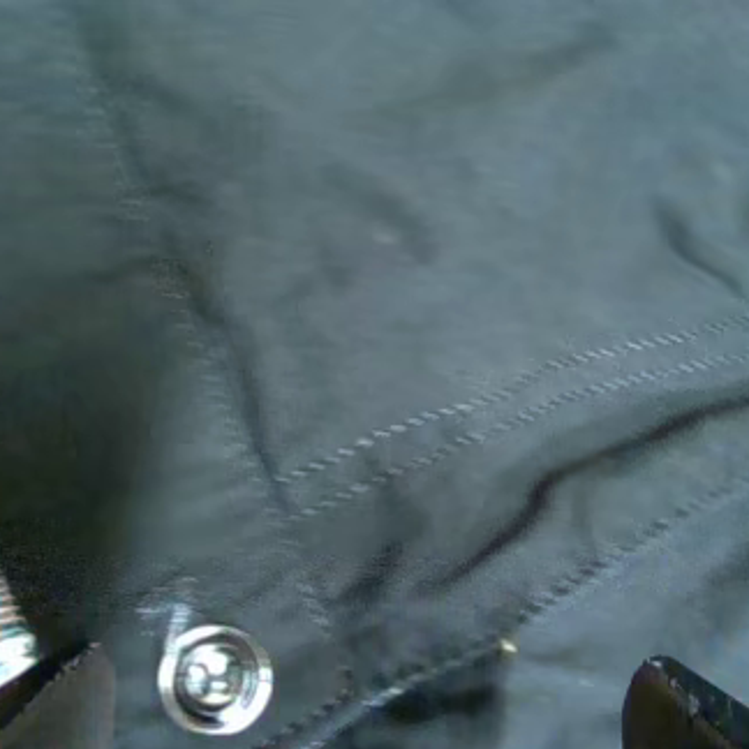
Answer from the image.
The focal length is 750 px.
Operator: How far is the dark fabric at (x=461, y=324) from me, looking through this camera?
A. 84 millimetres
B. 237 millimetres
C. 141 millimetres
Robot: C. 141 millimetres
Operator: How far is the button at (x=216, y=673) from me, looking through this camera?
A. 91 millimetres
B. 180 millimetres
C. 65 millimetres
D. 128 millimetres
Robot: D. 128 millimetres
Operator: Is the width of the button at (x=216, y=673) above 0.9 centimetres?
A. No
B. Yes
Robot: B. Yes
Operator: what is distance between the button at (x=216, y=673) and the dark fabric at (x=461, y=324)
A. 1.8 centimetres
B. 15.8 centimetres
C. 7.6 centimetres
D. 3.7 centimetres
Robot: C. 7.6 centimetres
